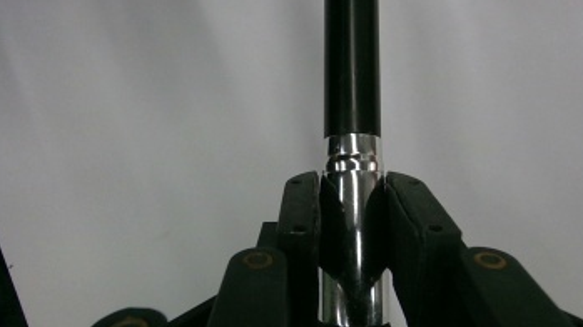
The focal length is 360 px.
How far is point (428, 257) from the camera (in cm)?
6.9
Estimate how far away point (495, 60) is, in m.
0.17
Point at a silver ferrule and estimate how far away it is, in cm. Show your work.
Position in the image: (353, 266)
Edges: (354, 134), (354, 326)
Size in the image = 326 - 134 = 192 px
Real size: about 4.3 cm
Distance from the camera = focal length * real size / size in the image = 360 * 4.3 / 192 = 8.1 cm
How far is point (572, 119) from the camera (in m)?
0.17
